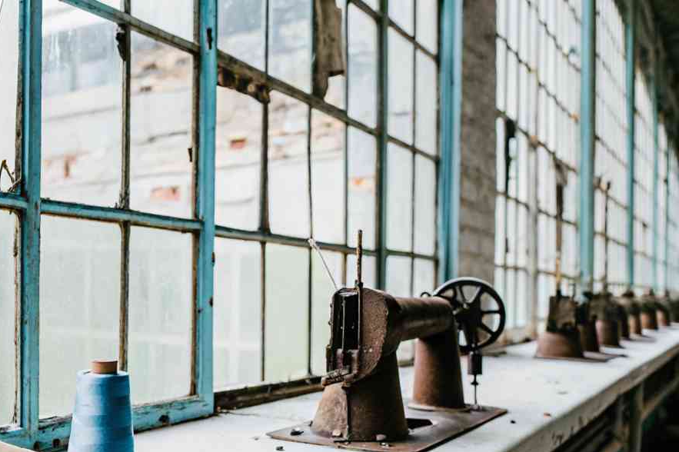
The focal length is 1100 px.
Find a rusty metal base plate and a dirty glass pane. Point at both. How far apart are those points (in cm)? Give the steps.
Rusty metal base plate: at (417, 431), depth ≈ 149.6 cm
Dirty glass pane: at (76, 305), depth ≈ 141.7 cm
Offset in the image plane ≈ 48.4 cm
Depth offset = 149.6 - 141.7 = 7.9 cm
Total distance = √(offset in the image plane² + depth offset²) = √(48.4² + 7.9²) = 49.0 cm
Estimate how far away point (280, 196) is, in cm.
186.2
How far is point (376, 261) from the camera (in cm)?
222.3
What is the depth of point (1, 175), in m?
1.308
